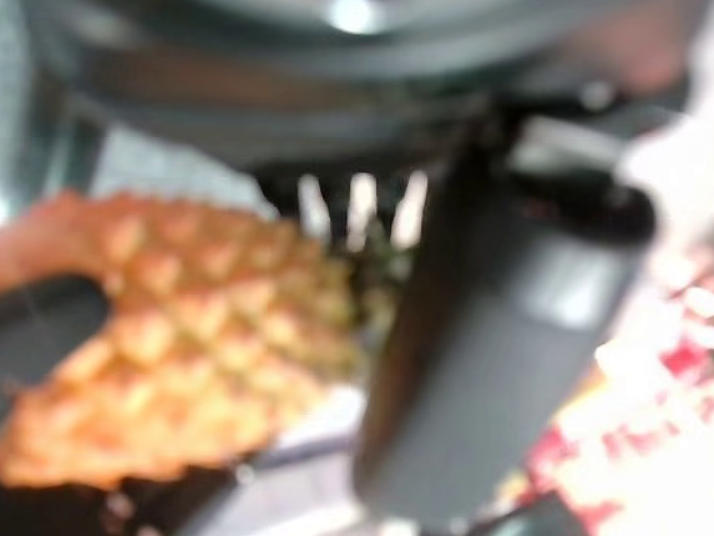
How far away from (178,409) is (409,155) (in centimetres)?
10.2

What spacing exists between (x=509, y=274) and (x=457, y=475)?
0.050 meters

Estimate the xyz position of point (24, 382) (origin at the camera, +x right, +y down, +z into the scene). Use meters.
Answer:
(-0.083, 0.028, 0.094)

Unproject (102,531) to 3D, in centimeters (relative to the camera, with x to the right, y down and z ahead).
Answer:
(-9.5, 9.8, 13.7)

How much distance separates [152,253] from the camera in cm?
11.8

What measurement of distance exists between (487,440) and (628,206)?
0.047m

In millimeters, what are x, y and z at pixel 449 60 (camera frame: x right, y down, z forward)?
(11, -24, 45)

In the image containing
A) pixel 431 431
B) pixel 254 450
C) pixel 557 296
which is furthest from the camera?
pixel 254 450

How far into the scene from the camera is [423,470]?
8.1 cm

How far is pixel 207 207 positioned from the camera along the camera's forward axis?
0.133 metres

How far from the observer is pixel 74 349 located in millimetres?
101

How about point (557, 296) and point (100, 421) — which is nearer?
point (557, 296)

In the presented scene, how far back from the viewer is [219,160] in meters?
0.068

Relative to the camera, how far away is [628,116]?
0.050m

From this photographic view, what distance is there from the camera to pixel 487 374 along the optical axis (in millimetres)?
63

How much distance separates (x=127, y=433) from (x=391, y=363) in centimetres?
8.6

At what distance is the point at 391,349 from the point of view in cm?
8.2

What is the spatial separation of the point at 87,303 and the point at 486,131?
0.352 ft

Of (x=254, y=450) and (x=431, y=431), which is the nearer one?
(x=431, y=431)

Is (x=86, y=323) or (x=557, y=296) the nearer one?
(x=557, y=296)

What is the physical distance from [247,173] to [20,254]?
0.085m

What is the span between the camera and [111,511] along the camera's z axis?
5.60 inches

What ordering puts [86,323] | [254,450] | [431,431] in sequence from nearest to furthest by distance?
1. [431,431]
2. [86,323]
3. [254,450]
